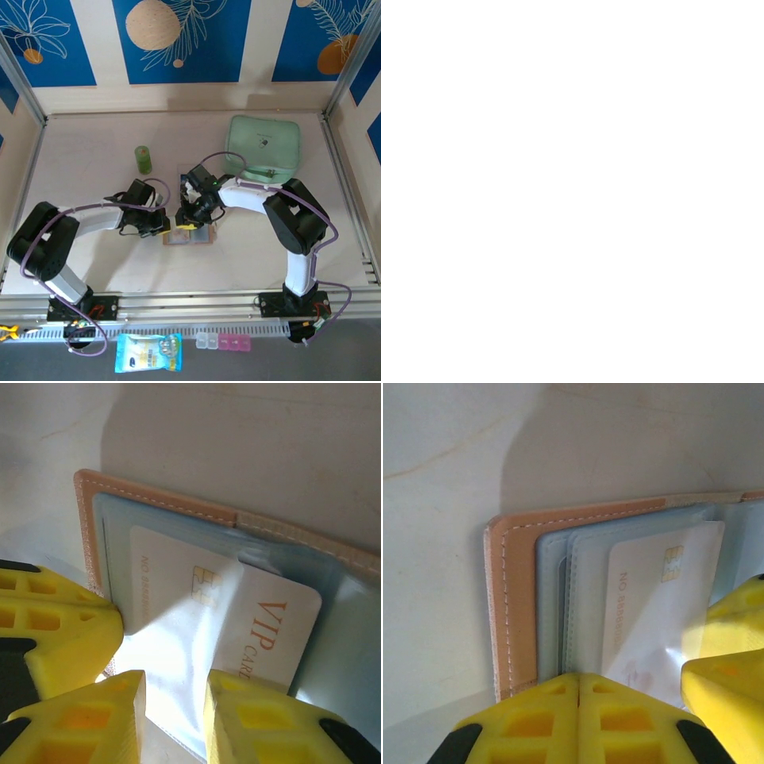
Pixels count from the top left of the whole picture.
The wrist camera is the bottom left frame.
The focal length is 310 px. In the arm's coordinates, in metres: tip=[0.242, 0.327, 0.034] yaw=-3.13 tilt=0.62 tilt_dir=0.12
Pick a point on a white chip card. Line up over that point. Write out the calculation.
White chip card: at (171, 593)
Where the gripper would land: (197, 659)
Offset right in the image ≈ -0.011 m
Offset up in the image ≈ 0.022 m
Image right, in the arm's axes = (cos(yaw), sin(yaw)) = (cos(-3.13), sin(-3.13)) = (-1.000, -0.012)
Image up, in the arm's axes = (-sin(yaw), cos(yaw)) = (0.012, -1.000)
Move = offset right × image right + offset up × image up = -0.011 × (-1.000, -0.012) + 0.022 × (0.012, -1.000) = (0.011, -0.022) m
Target = tip + move = (0.242, 0.327) + (0.011, -0.022) = (0.253, 0.305) m
Length of the move = √(0.011² + (-0.022)²) = 0.025 m
Lined up already (within 0.02 m)? 0.025 ≥ 0.02, so no
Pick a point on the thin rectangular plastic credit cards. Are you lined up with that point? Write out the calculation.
Thin rectangular plastic credit cards: at (219, 613)
Where the gripper would land: (197, 659)
Offset right in the image ≈ 0.006 m
Offset up in the image ≈ 0.022 m
Image right, in the arm's axes = (cos(yaw), sin(yaw)) = (cos(-3.13), sin(-3.13)) = (-1.000, -0.012)
Image up, in the arm's axes = (-sin(yaw), cos(yaw)) = (0.012, -1.000)
Move = offset right × image right + offset up × image up = 0.006 × (-1.000, -0.012) + 0.022 × (0.012, -1.000) = (-0.006, -0.022) m
Target = tip + move = (0.242, 0.327) + (-0.006, -0.022) = (0.236, 0.305) m
Length of the move = √((-0.006)² + (-0.022)²) = 0.023 m
Lined up (within 0.02 m)? 0.023 ≥ 0.02, so no
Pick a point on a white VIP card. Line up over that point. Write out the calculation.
White VIP card: at (271, 622)
Where the gripper would land: (197, 659)
Offset right in the image ≈ 0.021 m
Offset up in the image ≈ 0.026 m
Image right, in the arm's axes = (cos(yaw), sin(yaw)) = (cos(-3.13), sin(-3.13)) = (-1.000, -0.012)
Image up, in the arm's axes = (-sin(yaw), cos(yaw)) = (0.012, -1.000)
Move = offset right × image right + offset up × image up = 0.021 × (-1.000, -0.012) + 0.026 × (0.012, -1.000) = (-0.021, -0.026) m
Target = tip + move = (0.242, 0.327) + (-0.021, -0.026) = (0.221, 0.301) m
Length of the move = √((-0.021)² + (-0.026)²) = 0.033 m
Lined up already (within 0.02 m)? 0.033 ≥ 0.02, so no
